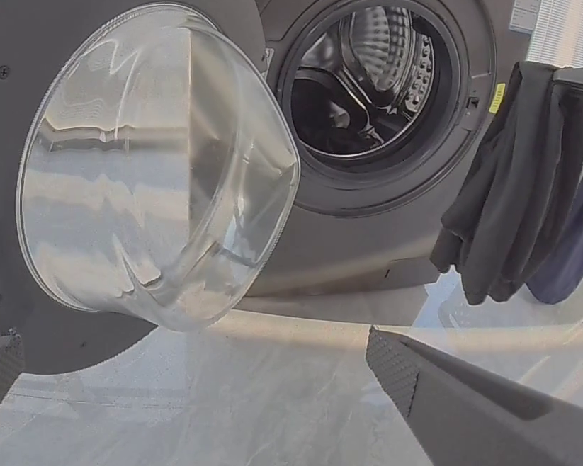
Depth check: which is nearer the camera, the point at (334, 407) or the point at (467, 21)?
The point at (467, 21).
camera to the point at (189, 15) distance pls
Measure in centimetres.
26.5 centimeters.
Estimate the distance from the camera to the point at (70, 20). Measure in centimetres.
16.7 centimeters.
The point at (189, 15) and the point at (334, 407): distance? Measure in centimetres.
65.6 centimeters.
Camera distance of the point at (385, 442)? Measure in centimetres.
62.6 centimeters.
